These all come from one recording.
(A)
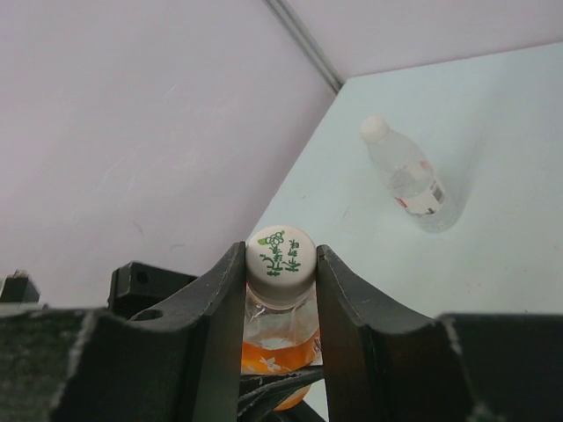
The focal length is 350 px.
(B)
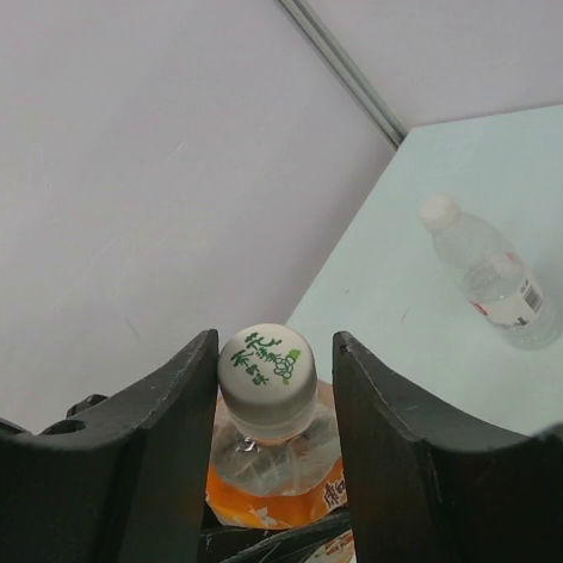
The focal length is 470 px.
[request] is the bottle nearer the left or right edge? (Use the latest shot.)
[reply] right
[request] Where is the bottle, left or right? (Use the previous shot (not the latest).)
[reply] right
